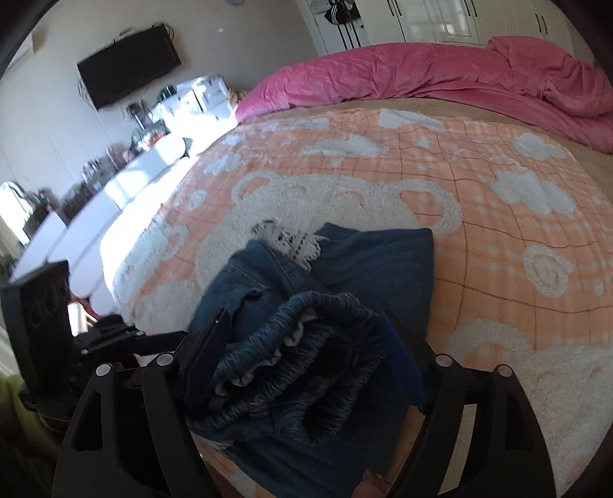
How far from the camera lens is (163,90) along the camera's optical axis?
3.925 ft

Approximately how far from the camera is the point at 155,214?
0.498 m

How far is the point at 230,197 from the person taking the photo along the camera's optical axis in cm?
39.9

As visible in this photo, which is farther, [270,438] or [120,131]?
[120,131]

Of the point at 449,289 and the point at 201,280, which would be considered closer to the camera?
the point at 449,289

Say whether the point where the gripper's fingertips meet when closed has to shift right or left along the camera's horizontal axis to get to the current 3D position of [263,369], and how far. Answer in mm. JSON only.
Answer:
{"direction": "left", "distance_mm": 22}

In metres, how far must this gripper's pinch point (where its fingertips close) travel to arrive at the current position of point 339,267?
0.070

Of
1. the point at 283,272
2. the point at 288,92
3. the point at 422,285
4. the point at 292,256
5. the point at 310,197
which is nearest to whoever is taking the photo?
the point at 422,285

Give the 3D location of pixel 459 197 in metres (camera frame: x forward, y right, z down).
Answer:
(0.228, 0.183, -0.064)

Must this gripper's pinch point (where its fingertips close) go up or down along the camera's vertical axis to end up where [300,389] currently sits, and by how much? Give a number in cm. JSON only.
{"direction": "down", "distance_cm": 3.7}

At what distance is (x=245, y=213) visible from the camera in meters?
0.349

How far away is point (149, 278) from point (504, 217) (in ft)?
1.619

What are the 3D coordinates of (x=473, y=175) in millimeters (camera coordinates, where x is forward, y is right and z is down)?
(243, 227, -102)

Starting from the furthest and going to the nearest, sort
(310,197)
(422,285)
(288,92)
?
(288,92), (310,197), (422,285)

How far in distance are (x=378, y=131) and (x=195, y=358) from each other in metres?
0.464

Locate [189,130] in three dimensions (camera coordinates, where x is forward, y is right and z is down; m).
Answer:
(1.319, -0.790, -0.836)

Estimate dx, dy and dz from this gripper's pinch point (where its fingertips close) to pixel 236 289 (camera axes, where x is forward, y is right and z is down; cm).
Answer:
(4.4, -5.3, -0.8)

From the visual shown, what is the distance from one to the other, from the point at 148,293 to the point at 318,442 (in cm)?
31.8

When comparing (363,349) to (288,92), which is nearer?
(363,349)

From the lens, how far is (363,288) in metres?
0.171

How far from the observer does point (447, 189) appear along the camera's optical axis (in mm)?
243

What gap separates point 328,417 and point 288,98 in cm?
93.9

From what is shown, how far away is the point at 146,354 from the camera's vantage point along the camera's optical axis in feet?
0.535

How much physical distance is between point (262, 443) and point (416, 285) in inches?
6.16

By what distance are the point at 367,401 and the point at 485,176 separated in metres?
0.306

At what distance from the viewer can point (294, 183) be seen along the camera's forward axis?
14.29 inches

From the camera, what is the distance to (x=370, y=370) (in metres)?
0.118
